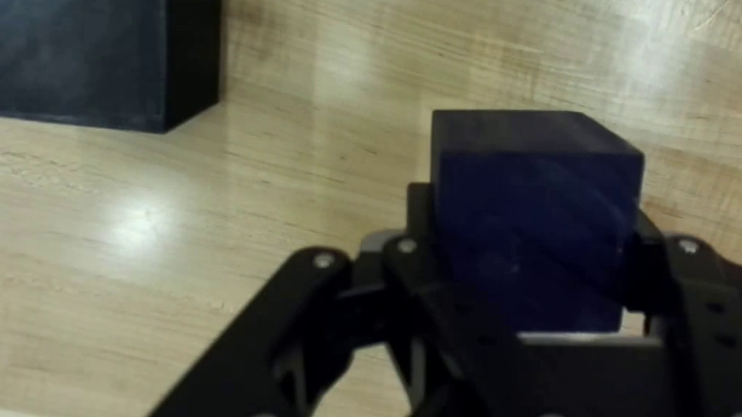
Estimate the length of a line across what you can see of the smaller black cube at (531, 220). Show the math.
True span ≈ 5.1 cm
Opposite edges: (432, 218), (636, 224)
Span in pixels = √((636 − 432)² + (224 − 218)²) = 204 px
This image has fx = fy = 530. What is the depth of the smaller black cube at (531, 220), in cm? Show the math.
Depth = focal length × true span ÷ span in pixels = 530 × 5.1 ÷ 204 = 13.2 cm
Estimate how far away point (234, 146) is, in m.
0.258
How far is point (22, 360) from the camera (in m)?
0.281
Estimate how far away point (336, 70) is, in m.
0.250
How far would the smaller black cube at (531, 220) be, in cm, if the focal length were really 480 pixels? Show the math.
Depth = focal length × true span ÷ span in pixels = 480 × 5.1 ÷ 204 = 12.0 cm
